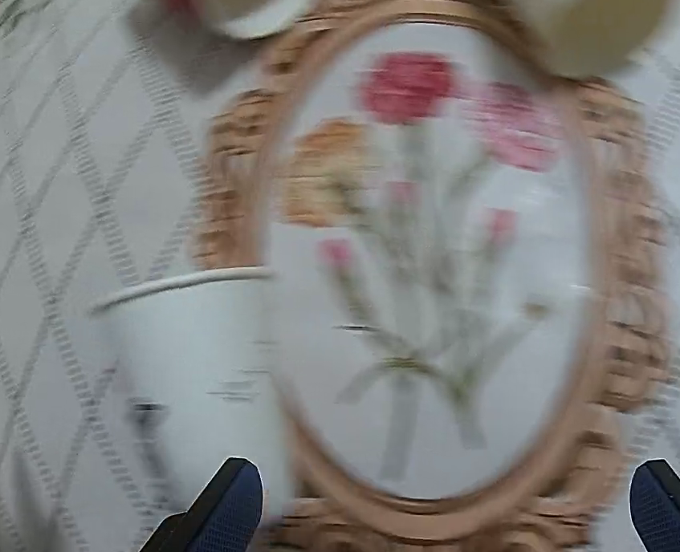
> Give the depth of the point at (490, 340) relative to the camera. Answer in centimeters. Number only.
19.5
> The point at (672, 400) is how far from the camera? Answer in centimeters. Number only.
17.1
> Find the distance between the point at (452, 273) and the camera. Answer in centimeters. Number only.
20.3
